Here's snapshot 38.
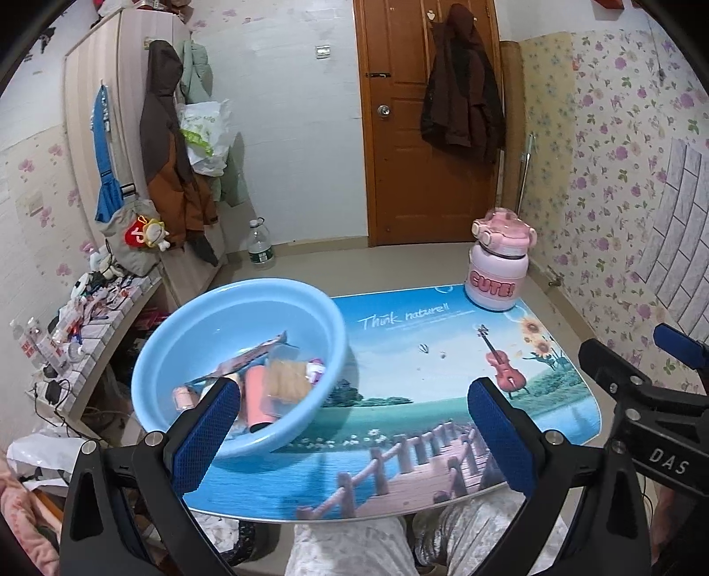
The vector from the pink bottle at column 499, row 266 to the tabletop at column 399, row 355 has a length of 0.20 m.
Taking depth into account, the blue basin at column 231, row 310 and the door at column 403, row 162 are 1.47 m apart.
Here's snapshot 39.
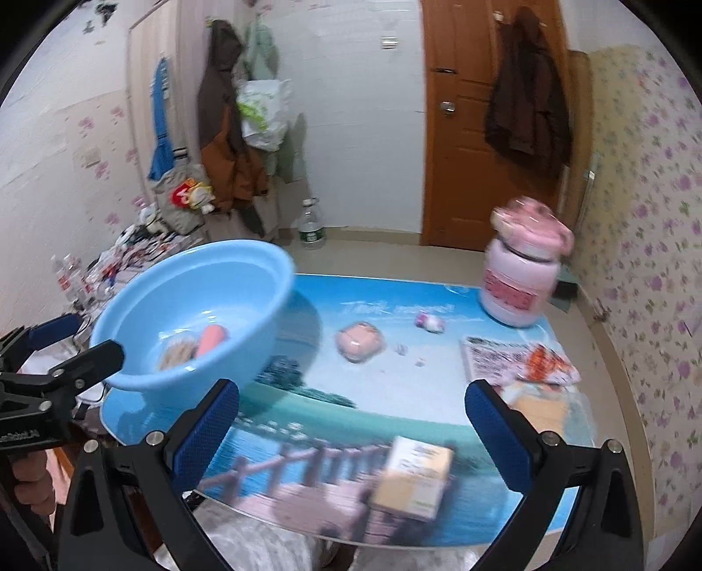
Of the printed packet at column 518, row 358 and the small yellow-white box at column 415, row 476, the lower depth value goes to the small yellow-white box.
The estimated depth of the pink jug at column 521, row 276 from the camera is 0.27 m.
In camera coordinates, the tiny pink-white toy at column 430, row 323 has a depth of 0.32 m.
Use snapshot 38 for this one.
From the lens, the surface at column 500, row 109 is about 1.11 m away.
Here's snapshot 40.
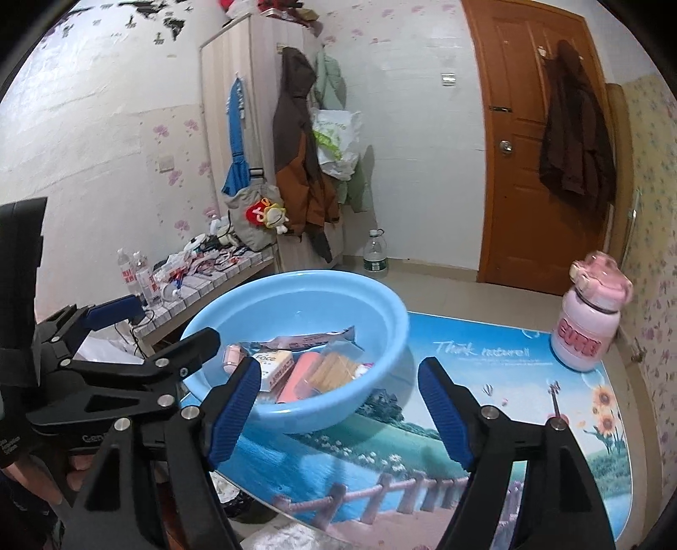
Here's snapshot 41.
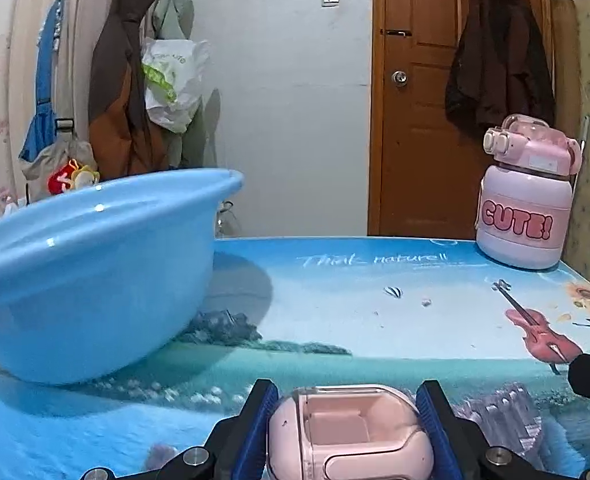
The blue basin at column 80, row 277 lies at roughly 0.13 m from the camera.
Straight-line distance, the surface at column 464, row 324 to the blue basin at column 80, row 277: 0.23 m.
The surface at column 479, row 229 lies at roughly 0.35 m from the camera.
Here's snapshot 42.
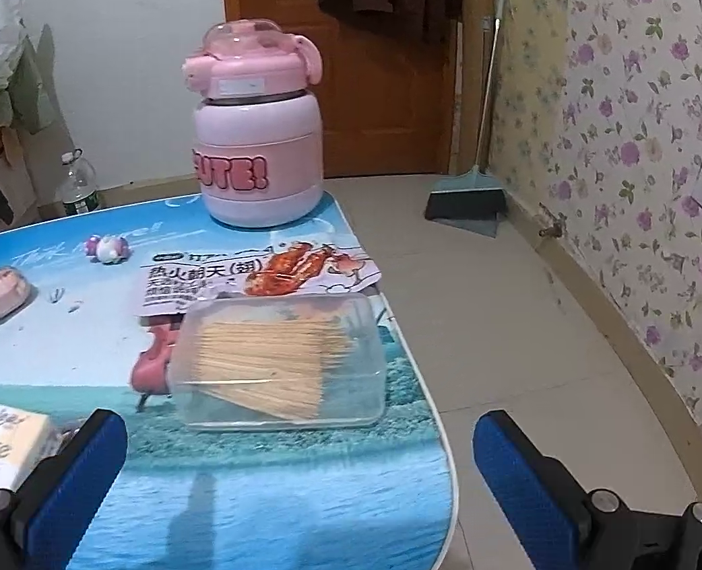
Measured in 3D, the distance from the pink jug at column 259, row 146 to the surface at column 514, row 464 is 0.25 m.
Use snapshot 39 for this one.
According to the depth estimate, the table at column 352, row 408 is 0.24 m from the camera.
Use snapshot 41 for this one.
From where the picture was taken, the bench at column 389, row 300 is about 0.26 m away.
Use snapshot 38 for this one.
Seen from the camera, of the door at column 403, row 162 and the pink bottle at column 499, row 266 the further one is the door.
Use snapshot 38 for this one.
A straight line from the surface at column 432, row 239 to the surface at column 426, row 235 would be 0.06 m long.
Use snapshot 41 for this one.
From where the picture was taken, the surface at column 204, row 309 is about 0.26 m away.
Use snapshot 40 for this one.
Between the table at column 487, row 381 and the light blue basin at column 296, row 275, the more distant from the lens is the light blue basin.
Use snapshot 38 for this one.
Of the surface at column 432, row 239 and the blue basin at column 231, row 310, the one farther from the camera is the surface at column 432, row 239.
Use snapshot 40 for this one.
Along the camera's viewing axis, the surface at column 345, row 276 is 0.36 m out.
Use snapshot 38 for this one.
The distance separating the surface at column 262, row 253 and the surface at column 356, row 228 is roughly 0.62 m.
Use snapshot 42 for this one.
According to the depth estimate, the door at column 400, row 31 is 1.31 m from the camera.
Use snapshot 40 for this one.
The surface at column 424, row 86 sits 1.12 m from the camera.
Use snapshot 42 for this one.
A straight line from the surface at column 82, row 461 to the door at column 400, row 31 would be 1.59 m long.
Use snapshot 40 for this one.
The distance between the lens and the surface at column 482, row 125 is 1.09 m.
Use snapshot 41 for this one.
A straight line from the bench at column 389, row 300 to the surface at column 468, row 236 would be 1.56 m long.
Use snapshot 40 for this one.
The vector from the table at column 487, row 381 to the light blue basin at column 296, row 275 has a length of 0.30 m.
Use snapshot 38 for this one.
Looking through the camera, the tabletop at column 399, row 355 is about 0.36 m away.
